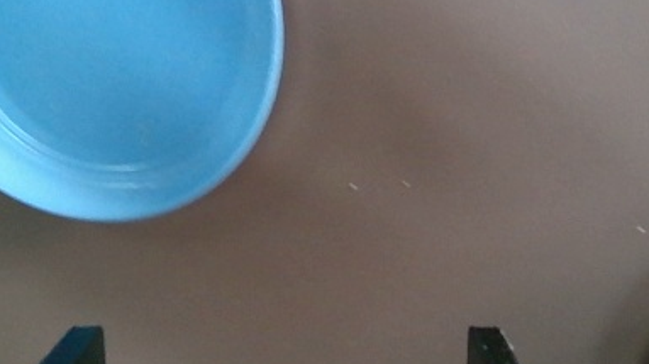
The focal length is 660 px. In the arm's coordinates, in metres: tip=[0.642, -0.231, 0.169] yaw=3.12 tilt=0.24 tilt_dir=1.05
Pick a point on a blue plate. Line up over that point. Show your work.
Blue plate: at (83, 11)
Where the gripper would land: (349, 114)
Gap right in the image ≈ -0.132 m
Gap up in the image ≈ 0.054 m
Image right, in the arm's axes = (cos(yaw), sin(yaw)) = (cos(3.12), sin(3.12)) = (-1.000, 0.022)
Image up, in the arm's axes = (-sin(yaw), cos(yaw)) = (-0.022, -1.000)
Move = gap right × image right + gap up × image up = -0.132 × (-1.000, 0.022) + 0.054 × (-0.022, -1.000) = (0.131, -0.057) m
Target = tip + move = (0.642, -0.231) + (0.131, -0.057) = (0.773, -0.288) m
Distance to move = √(0.131² + (-0.057)²) = 0.143 m
Lined up before moving (within 0.02 m)? 0.143 ≥ 0.02, so no
